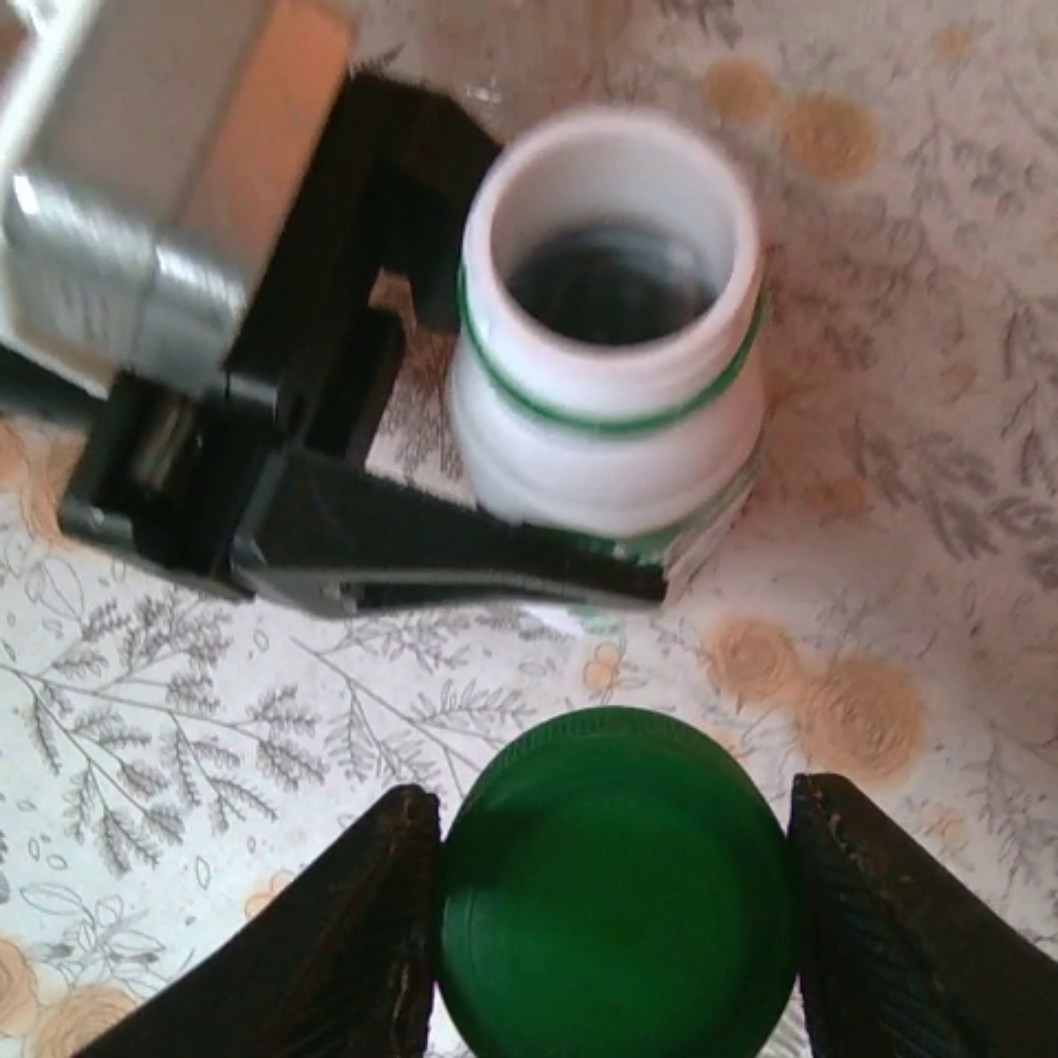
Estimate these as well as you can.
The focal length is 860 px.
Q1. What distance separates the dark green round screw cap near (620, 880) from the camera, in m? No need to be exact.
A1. 0.09 m

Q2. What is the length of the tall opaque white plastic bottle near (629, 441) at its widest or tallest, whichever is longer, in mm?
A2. 65 mm

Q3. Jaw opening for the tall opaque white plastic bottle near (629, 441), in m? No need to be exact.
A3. 0.04 m

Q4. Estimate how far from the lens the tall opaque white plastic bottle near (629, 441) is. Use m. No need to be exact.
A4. 0.12 m

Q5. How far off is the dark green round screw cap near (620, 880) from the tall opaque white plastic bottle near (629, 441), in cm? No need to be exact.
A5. 5 cm

